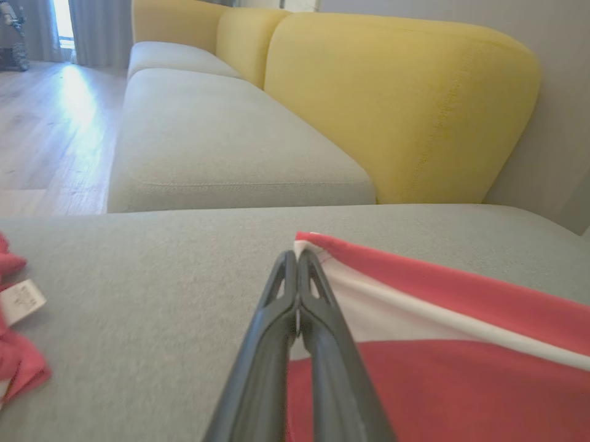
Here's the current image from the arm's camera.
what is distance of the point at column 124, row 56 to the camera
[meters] 3.06 m.
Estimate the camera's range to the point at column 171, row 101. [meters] 0.86 m.
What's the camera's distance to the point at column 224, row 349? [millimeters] 221 mm.
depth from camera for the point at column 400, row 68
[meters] 0.70 m.
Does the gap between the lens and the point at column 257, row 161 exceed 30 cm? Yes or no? Yes.
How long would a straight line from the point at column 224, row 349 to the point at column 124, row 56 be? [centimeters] 374 cm.
